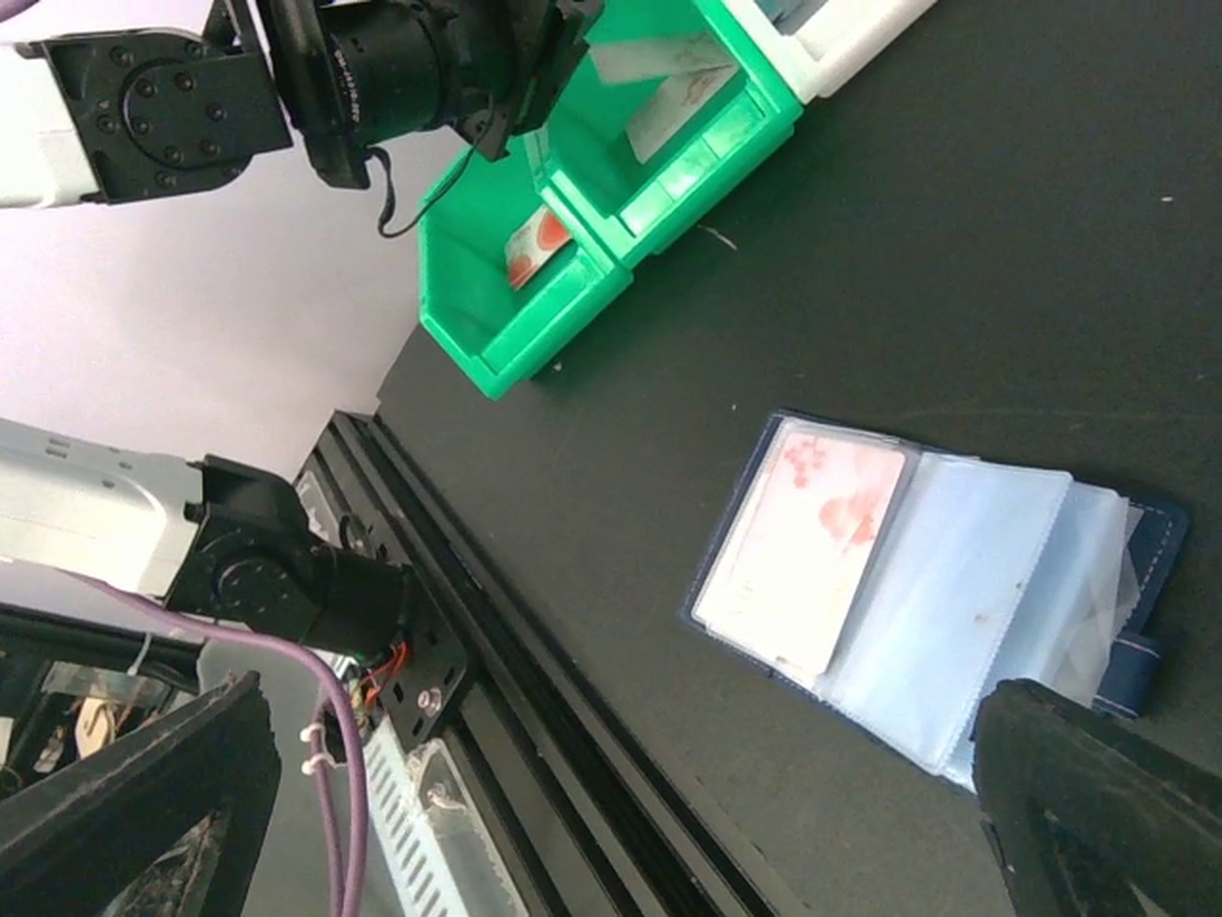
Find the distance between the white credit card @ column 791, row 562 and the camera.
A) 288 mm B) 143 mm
A) 288 mm
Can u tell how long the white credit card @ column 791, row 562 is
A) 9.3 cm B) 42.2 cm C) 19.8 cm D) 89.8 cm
A) 9.3 cm
